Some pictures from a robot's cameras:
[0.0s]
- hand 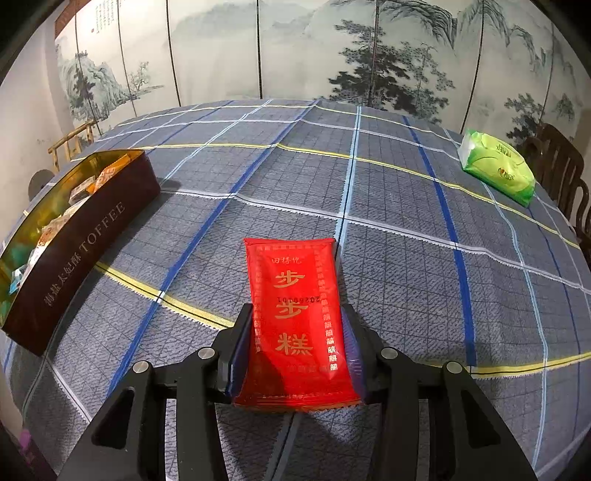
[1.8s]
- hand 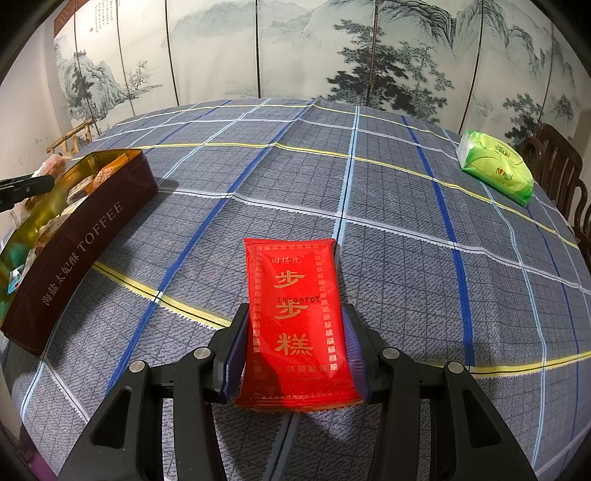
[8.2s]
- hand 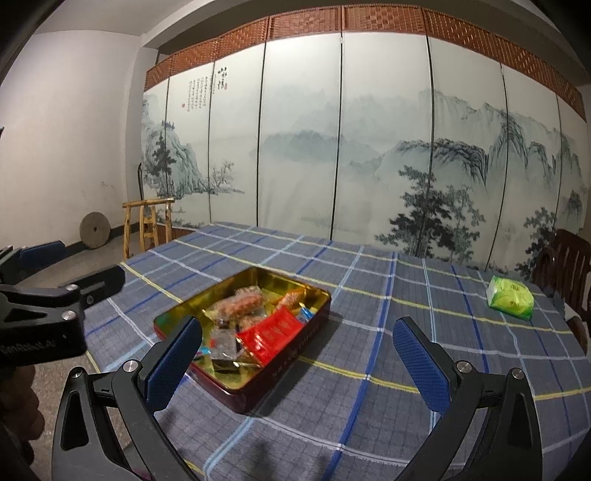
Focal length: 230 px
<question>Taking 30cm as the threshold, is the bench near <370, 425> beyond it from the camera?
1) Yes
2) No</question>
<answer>2</answer>
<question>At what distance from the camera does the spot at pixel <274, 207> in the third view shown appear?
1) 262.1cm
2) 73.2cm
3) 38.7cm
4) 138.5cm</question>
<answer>4</answer>
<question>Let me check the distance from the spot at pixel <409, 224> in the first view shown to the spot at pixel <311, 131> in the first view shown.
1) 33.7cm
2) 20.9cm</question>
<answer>2</answer>
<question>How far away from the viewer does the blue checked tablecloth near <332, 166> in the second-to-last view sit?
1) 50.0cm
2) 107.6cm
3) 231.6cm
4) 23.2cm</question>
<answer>4</answer>
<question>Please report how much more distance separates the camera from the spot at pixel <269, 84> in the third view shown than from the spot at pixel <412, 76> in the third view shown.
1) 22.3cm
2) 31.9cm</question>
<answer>2</answer>
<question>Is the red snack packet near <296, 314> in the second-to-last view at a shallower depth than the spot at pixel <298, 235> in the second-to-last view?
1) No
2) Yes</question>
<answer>2</answer>
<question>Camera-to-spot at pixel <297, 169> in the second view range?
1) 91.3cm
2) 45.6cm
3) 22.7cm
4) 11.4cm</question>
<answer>3</answer>
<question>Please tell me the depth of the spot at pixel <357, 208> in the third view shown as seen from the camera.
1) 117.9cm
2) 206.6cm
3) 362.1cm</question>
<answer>1</answer>
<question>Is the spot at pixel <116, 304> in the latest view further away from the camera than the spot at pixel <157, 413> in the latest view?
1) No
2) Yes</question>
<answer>2</answer>
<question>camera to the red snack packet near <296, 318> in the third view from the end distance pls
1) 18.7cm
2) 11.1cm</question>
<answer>2</answer>
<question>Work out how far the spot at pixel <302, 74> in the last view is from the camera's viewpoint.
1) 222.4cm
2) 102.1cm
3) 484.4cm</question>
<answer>2</answer>
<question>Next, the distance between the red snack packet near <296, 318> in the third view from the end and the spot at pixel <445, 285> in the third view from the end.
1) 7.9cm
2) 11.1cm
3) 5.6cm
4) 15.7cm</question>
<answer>2</answer>
